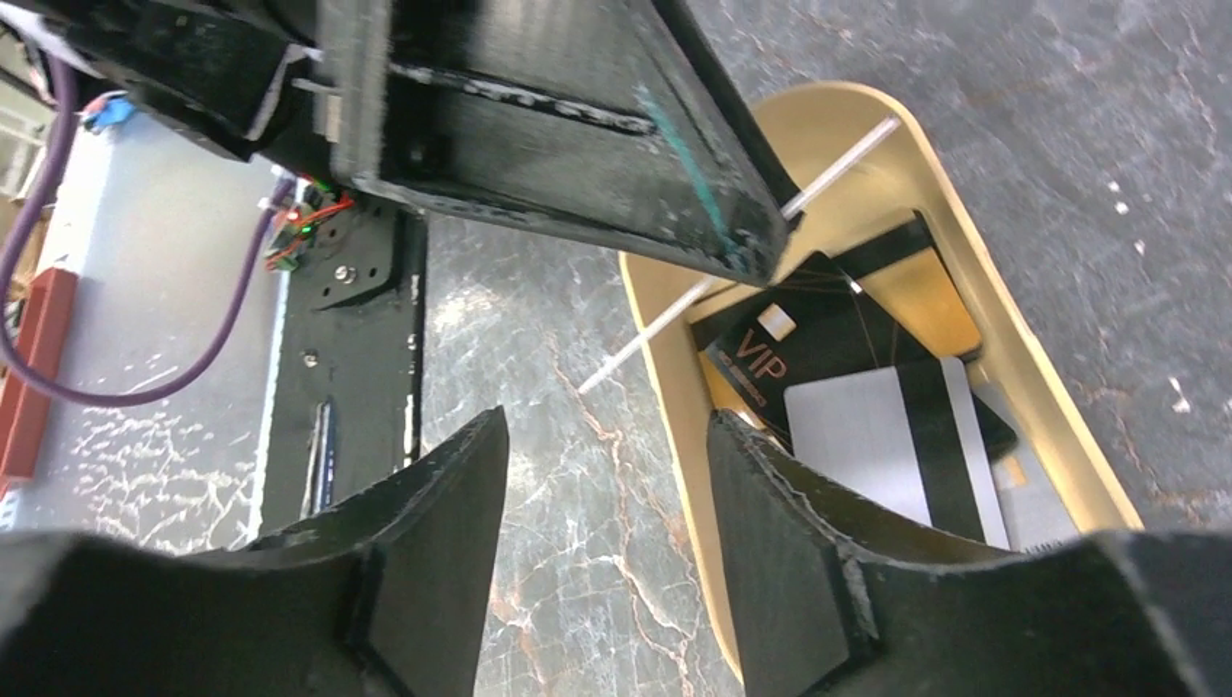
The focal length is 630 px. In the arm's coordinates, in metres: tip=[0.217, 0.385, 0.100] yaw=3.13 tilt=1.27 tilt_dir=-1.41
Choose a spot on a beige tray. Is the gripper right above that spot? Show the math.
Beige tray: at (814, 119)
Spot straight below the gripper: (683, 452)
Offset right in the image: about 0.048 m
Offset up in the image: about 0.111 m
Image right, in the arm's axes = (cos(yaw), sin(yaw)) = (cos(3.13), sin(3.13)) = (-1.000, 0.012)
Image up, in the arm's axes = (-sin(yaw), cos(yaw)) = (-0.012, -1.000)
Move = offset right * image right + offset up * image up = 0.048 * (-1.000, 0.012) + 0.111 * (-0.012, -1.000) = (-0.049, -0.110) m
Target = tip + move = (0.217, 0.385) + (-0.049, -0.110) = (0.168, 0.275) m
Distance to move = sqrt((-0.049)^2 + (-0.110)^2) = 0.120 m
Lined up (within 0.02 m)? 0.120 >= 0.02, so no
